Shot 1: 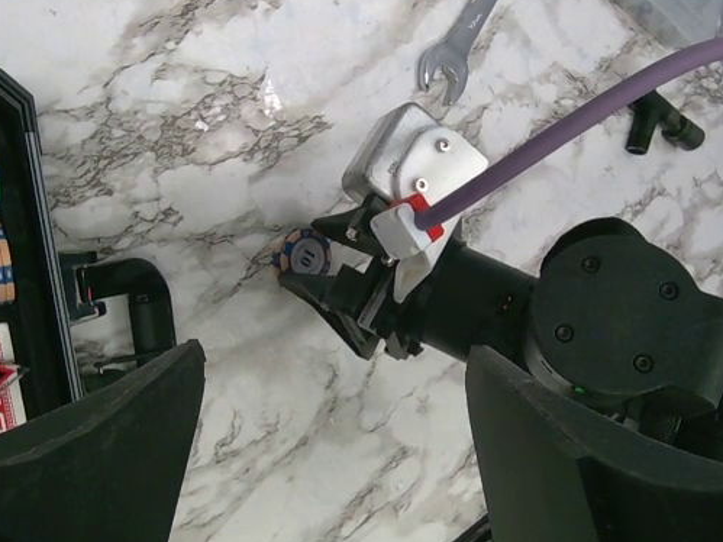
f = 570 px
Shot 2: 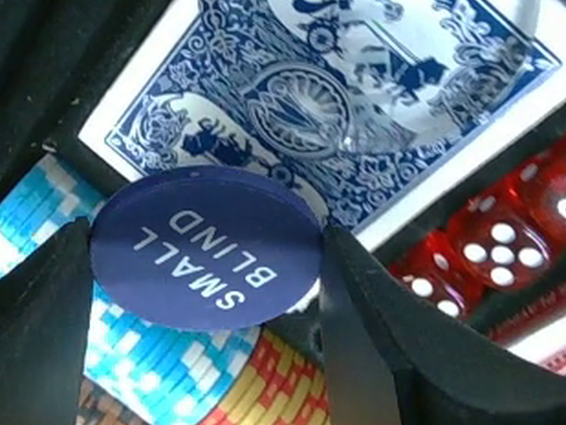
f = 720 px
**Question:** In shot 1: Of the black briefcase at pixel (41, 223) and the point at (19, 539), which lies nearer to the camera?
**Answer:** point at (19, 539)

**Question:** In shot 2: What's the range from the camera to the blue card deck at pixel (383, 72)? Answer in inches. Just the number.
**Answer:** 5.1

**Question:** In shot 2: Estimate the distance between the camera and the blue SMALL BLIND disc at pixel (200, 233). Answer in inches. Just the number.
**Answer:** 5.5

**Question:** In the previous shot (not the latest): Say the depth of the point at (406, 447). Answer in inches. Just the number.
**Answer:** 18.2

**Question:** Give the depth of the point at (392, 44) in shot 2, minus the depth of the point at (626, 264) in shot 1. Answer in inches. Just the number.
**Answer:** -2.9

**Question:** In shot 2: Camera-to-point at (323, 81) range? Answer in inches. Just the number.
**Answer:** 5.2

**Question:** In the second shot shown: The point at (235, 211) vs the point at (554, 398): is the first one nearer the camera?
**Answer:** No.

